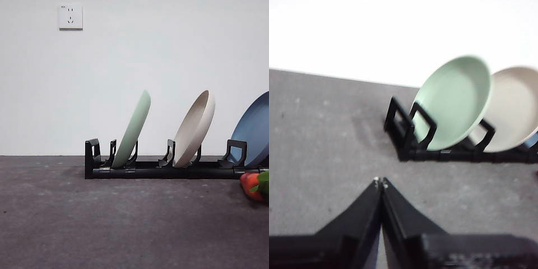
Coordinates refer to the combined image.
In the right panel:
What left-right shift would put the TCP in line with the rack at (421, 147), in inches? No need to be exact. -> 3 in to the right, approximately.
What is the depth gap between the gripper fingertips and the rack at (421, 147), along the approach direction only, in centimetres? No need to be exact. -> Roughly 33 cm.
